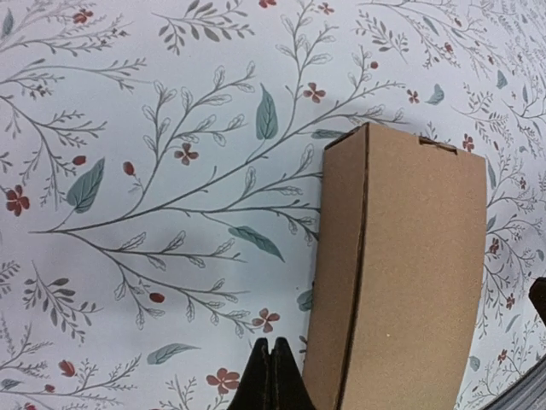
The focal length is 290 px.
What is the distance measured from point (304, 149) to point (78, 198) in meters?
0.134

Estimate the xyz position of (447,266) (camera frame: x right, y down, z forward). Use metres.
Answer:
(0.091, 0.034, 0.127)

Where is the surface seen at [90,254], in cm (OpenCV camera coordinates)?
(-9.8, 3.0, 13.7)

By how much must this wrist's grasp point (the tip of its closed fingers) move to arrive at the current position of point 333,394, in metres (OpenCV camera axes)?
(0.029, 0.039, 0.022)

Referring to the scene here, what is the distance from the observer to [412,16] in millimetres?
203

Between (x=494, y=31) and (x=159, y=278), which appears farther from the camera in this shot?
(x=494, y=31)

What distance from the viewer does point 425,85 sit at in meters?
0.198

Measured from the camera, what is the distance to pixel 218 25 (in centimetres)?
16.2

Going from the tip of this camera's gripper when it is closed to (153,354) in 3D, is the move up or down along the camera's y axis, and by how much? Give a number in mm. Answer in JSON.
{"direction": "down", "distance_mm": 35}

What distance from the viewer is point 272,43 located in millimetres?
170

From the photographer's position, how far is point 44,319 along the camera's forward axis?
0.126 m

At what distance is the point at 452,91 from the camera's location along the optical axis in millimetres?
206

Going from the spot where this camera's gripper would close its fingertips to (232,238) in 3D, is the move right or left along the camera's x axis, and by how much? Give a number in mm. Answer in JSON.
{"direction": "left", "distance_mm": 21}

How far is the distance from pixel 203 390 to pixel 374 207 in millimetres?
141

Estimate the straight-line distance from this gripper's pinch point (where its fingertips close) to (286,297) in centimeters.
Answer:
6.9

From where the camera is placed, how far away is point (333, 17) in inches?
7.18

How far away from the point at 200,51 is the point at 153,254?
122 mm

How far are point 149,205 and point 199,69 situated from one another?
84 mm

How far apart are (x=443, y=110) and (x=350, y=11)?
0.108 metres

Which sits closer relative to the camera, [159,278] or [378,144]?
[378,144]

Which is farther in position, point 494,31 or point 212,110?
point 494,31

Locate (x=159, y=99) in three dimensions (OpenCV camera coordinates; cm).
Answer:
(-6.3, -5.8, 15.1)

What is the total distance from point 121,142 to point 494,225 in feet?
0.976

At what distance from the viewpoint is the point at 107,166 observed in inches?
5.61

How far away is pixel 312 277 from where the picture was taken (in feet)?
0.542
